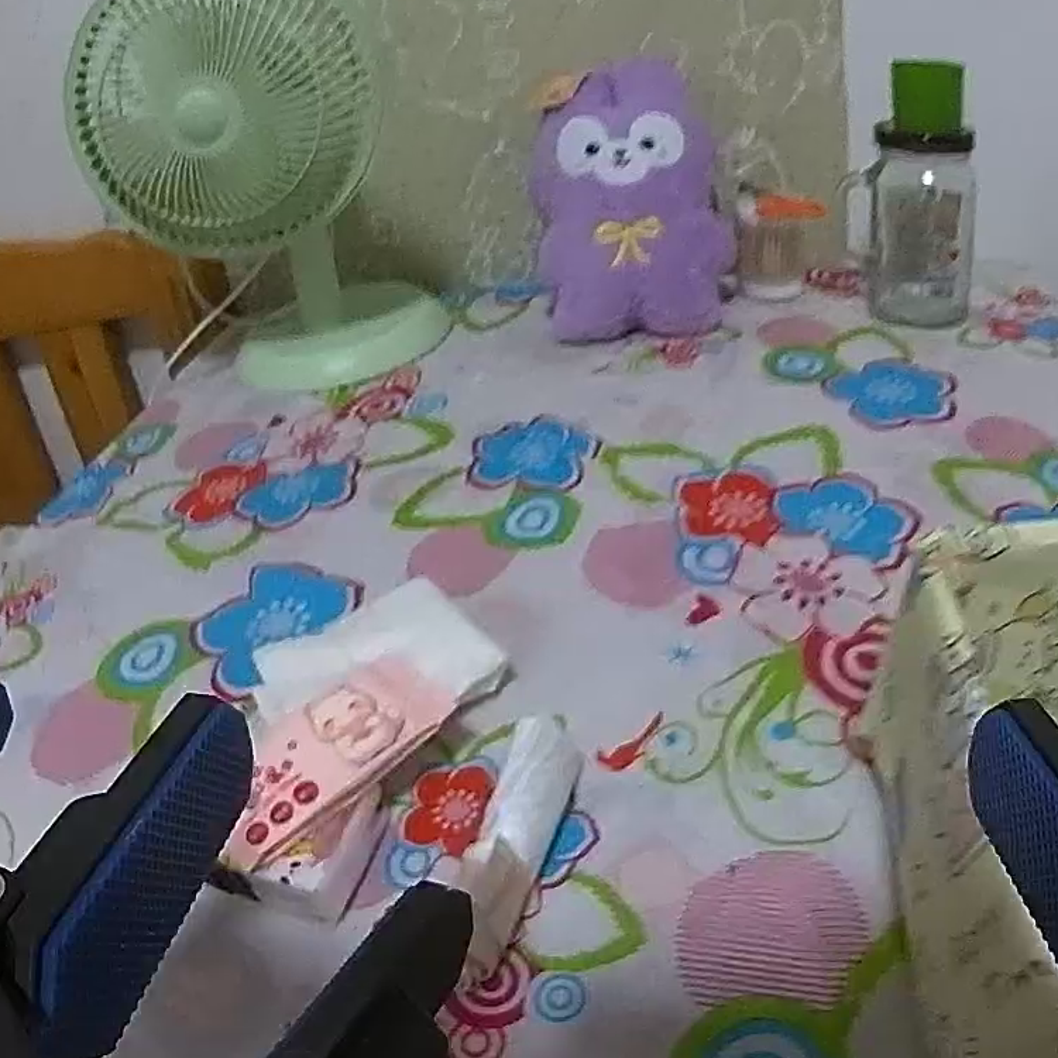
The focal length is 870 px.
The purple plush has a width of 5.0 inches.
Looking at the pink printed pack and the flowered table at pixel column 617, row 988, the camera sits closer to the flowered table.
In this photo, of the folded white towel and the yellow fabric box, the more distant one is the folded white towel.
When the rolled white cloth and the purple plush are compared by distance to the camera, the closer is the rolled white cloth.
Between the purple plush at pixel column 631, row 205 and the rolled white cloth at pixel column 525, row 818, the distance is 17.2 inches.
